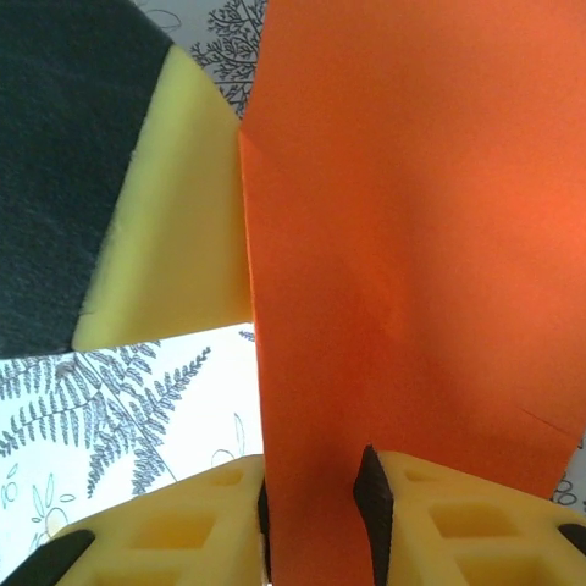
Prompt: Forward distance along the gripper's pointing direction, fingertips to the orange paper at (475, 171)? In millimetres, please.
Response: Around 34 mm forward.

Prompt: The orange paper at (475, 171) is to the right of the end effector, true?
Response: yes

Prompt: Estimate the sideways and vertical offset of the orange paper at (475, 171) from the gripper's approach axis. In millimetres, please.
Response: Move the gripper 33 mm right and 52 mm up.

